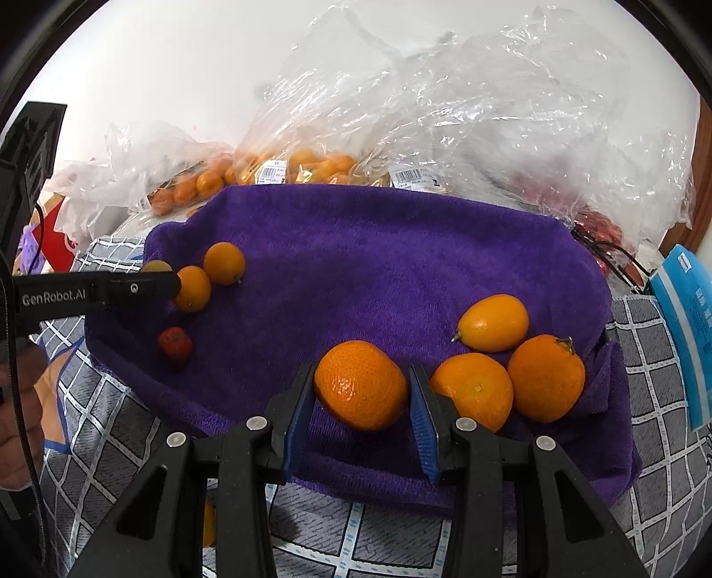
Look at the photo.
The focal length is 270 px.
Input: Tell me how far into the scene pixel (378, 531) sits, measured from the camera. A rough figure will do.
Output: around 9 cm
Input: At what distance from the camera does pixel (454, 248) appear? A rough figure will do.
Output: around 21 cm
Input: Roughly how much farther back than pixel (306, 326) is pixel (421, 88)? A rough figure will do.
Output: around 3 cm
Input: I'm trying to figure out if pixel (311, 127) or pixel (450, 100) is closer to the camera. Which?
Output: pixel (450, 100)
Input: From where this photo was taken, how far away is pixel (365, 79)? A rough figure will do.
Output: around 22 cm
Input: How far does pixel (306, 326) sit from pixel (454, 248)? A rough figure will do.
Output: around 13 cm
